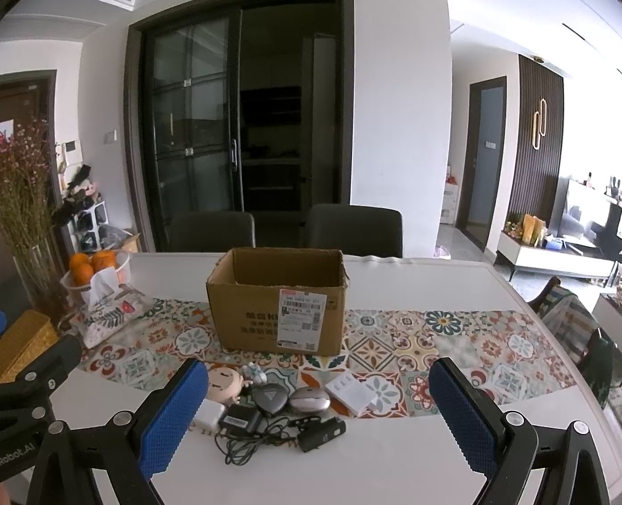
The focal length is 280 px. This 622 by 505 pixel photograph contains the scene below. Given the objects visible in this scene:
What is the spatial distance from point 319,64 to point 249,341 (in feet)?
5.823

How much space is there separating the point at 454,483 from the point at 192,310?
651 millimetres

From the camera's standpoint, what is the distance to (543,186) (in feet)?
6.936

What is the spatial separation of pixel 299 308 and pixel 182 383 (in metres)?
0.364

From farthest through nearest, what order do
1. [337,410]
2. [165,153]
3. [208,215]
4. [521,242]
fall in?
[521,242], [165,153], [208,215], [337,410]

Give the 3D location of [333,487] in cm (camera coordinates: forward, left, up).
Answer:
(25.9, -2.8, -30.2)

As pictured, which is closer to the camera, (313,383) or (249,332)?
(313,383)

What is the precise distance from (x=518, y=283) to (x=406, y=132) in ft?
6.120

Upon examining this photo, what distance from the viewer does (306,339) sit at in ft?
1.551

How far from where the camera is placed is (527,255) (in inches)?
80.71

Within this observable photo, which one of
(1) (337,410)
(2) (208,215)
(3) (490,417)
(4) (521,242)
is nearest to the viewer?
(3) (490,417)

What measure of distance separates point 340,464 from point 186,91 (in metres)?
2.095

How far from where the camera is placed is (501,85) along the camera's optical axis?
2.135 m

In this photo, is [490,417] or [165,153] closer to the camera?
[490,417]

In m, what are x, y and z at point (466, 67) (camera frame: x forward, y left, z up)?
(2.728, -2.102, 2.655)

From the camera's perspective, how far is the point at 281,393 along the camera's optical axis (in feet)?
1.252

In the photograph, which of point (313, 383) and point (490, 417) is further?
point (313, 383)

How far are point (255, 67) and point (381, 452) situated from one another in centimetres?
347.0

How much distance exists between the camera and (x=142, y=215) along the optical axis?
1827mm

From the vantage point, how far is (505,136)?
7.294 feet

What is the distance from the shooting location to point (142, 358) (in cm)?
46.3

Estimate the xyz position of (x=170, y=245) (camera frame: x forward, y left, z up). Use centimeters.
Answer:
(100.2, 56.0, 4.0)

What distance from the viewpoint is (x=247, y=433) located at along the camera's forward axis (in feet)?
1.024
